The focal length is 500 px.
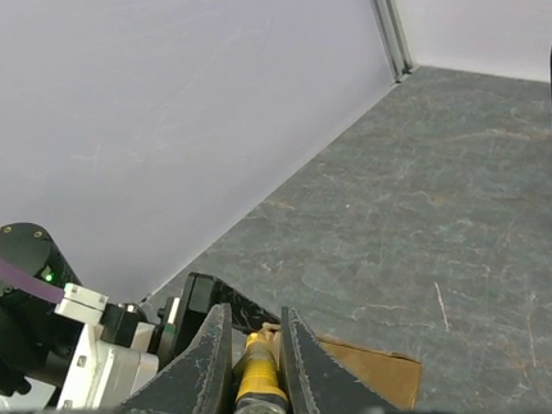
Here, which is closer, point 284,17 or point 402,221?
point 402,221

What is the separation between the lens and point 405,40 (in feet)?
3.144

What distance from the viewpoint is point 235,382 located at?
10.3 cm

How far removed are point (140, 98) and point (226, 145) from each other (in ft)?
0.544

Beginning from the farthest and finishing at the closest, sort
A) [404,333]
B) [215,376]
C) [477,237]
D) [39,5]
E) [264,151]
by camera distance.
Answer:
1. [264,151]
2. [39,5]
3. [477,237]
4. [404,333]
5. [215,376]

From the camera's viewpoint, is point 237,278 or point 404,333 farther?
point 237,278

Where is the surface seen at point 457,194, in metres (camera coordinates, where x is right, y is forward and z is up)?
(0.235, 0.655, 0.016)

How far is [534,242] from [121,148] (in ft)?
1.871

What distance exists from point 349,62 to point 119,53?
42.0cm

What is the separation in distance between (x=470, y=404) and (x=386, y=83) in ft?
2.287

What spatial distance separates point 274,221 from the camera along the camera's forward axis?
2.552 ft

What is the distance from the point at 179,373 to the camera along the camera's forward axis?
0.092 metres

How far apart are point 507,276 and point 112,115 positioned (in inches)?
22.22

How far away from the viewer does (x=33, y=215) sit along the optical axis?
28.11 inches

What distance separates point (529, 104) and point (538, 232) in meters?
0.251

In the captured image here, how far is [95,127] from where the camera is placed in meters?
0.726

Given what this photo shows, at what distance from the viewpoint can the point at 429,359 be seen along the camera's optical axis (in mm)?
499

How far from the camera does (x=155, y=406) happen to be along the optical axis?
76 millimetres

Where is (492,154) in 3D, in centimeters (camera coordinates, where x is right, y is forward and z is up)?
(29.0, 68.3, 7.0)

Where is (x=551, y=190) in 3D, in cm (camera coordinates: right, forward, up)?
(32.4, 59.5, 1.9)

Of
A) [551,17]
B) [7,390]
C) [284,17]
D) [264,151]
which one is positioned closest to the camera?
[7,390]

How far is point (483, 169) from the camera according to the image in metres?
0.669

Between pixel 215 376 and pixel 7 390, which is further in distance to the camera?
pixel 7 390
